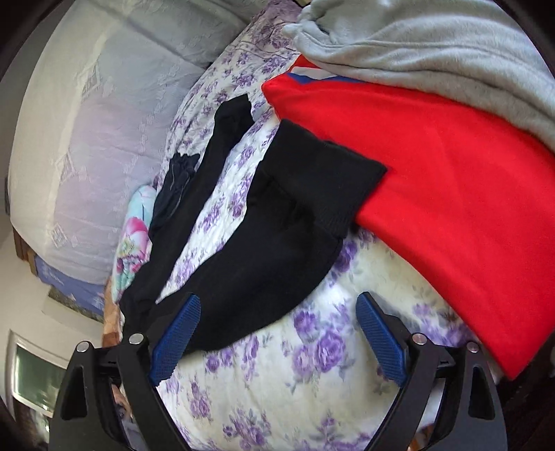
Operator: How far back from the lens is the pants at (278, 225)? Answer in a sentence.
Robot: The camera is 16.2 centimetres from the pants at (278, 225).
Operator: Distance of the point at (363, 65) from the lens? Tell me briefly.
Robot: 13.9 centimetres from the camera.
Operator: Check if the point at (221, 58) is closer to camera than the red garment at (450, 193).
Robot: No.
